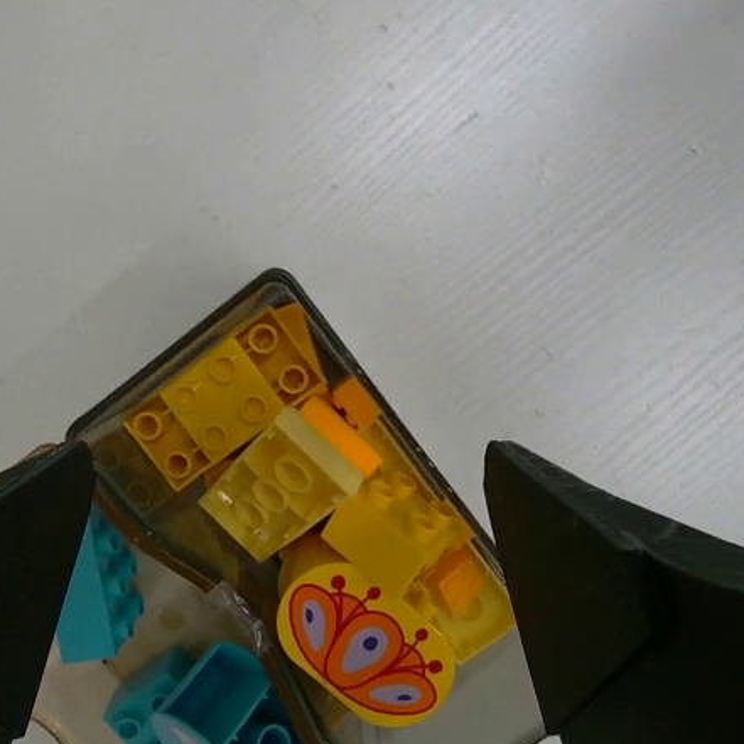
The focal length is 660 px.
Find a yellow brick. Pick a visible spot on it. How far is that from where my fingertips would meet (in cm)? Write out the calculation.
Where the fingertips would meet: pixel (282, 456), depth ≈ 14.9 cm
Yellow brick: pixel (287, 483), depth ≈ 19.8 cm
Ahead = object depth − fingertip depth = 19.8 − 14.9 = 4.9 cm
Right of the fingertips ≈ 0.0 cm
Down from the fingertips ≈ 1.3 cm
Total distance = √(ahead² + right² + down²) = √(4.9² + 0.0² + 1.3²) = 5.1 cm
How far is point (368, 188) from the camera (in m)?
0.238
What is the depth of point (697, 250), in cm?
23.9
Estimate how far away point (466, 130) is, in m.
0.235
